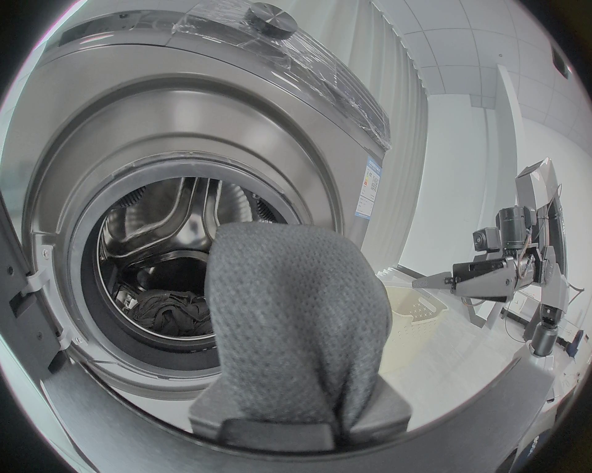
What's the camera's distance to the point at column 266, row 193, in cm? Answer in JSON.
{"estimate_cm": 17.1}
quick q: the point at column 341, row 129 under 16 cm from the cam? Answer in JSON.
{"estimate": false}
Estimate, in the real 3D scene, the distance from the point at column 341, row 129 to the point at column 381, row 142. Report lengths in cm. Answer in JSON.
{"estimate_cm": 11.9}
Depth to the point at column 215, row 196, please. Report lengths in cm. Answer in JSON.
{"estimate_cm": 39.3}
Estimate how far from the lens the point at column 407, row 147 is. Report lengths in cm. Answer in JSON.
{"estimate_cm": 128.4}
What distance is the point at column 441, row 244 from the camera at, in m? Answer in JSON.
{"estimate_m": 1.600}
